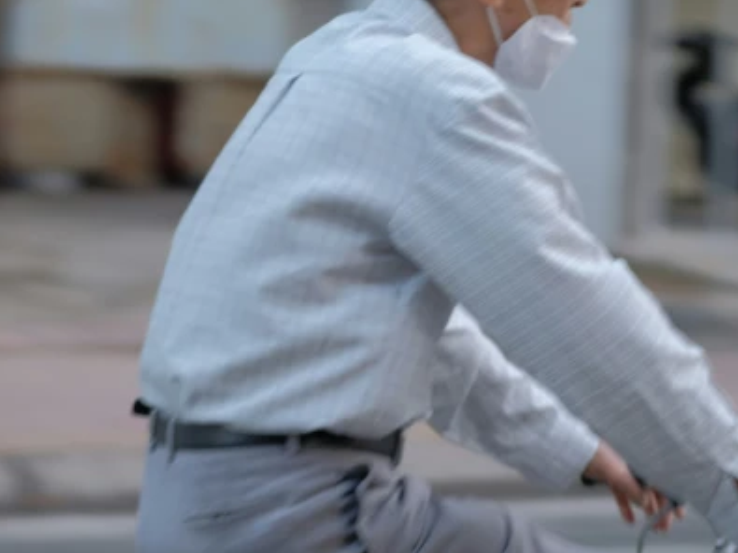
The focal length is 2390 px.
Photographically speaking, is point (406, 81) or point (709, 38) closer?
point (406, 81)

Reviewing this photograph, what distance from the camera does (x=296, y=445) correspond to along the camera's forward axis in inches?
106

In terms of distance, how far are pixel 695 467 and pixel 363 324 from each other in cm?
41

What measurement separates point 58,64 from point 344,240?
12.9 metres

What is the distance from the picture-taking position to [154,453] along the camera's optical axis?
2.83 meters

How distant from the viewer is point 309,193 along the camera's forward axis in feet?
8.83

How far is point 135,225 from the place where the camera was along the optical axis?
13.9 m

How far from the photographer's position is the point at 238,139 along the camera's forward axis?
2797 millimetres

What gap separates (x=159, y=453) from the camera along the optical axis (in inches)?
111

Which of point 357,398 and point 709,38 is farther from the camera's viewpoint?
point 709,38

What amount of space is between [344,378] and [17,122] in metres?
12.9

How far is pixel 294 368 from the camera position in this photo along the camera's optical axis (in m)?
2.68

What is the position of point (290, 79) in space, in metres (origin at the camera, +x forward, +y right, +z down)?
(2.81, -0.09, -0.23)

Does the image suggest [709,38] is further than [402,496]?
Yes

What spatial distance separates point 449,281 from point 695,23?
12301 mm

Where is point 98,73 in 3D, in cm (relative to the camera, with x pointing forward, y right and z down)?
(1547, -175, -131)

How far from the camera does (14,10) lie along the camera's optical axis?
1530cm

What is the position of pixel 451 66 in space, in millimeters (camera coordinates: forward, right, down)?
(2707, 93, -238)

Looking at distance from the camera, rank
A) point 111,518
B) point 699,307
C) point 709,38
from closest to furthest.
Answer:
point 111,518 < point 699,307 < point 709,38

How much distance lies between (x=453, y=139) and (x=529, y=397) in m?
0.55

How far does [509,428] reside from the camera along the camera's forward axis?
10.2ft

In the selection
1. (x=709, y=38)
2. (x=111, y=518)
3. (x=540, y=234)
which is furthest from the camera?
(x=709, y=38)

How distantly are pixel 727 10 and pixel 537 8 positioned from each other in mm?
11913
